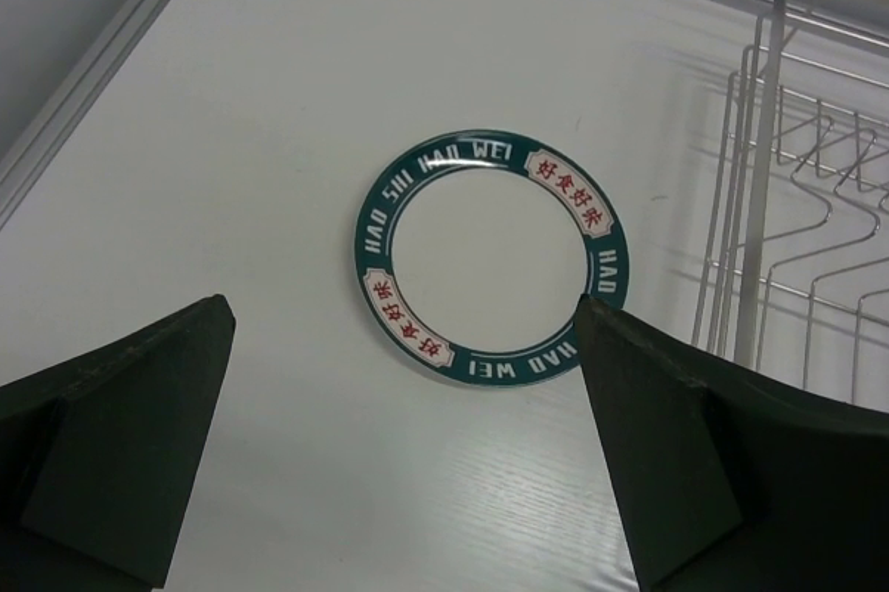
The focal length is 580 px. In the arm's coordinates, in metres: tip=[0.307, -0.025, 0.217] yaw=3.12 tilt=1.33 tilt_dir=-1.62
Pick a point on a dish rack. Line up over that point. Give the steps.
Dish rack: at (796, 281)
Where the gripper would land: (370, 432)
Error right in the image: about 0.295 m
Error up in the image: about 0.100 m
Image right, in the arm's axes = (cos(yaw), sin(yaw)) = (cos(3.12), sin(3.12)) = (-1.000, 0.022)
Image up, in the arm's axes = (-sin(yaw), cos(yaw)) = (-0.022, -1.000)
Move = error right * image right + error up * image up = 0.295 * (-1.000, 0.022) + 0.100 * (-0.022, -1.000) = (-0.297, -0.094) m
Target = tip + move = (0.307, -0.025) + (-0.297, -0.094) = (0.010, -0.119) m
Length of the move = sqrt((-0.297)^2 + (-0.094)^2) = 0.312 m
Lined up to begin with (within 0.02 m)? 0.312 >= 0.02, so no
